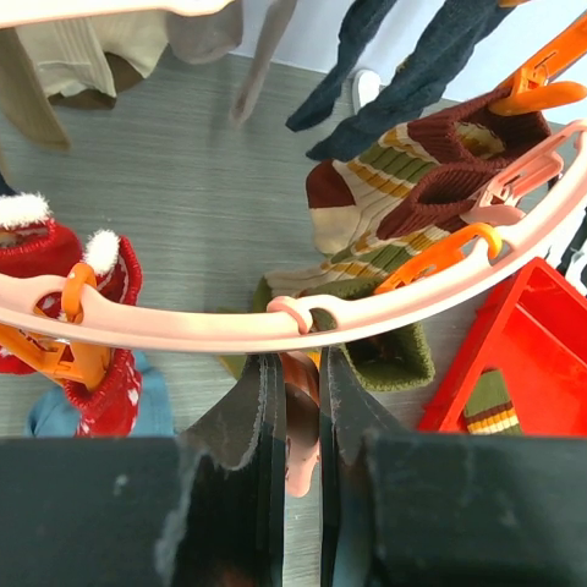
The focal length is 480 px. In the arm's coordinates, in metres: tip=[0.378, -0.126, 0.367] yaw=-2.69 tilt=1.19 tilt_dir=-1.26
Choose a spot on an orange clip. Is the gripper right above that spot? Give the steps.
Orange clip: at (443, 253)
Going straight down, the gripper lands at: (302, 354)
Gap right in the image ≈ 0.039 m
Gap up in the image ≈ 0.031 m
Image right, in the arm's axes = (cos(yaw), sin(yaw)) = (cos(-2.69), sin(-2.69)) = (-0.900, -0.436)
Image up, in the arm's axes = (-sin(yaw), cos(yaw)) = (0.436, -0.900)
Move = gap right * image right + gap up * image up = 0.039 * (-0.900, -0.436) + 0.031 * (0.436, -0.900) = (-0.022, -0.045) m
New position = tip + move = (0.378, -0.126) + (-0.022, -0.045) = (0.356, -0.171) m
Length of the move = sqrt((-0.022)^2 + (-0.045)^2) = 0.050 m
Lined up (within 0.02 m)? 0.050 >= 0.02, so no
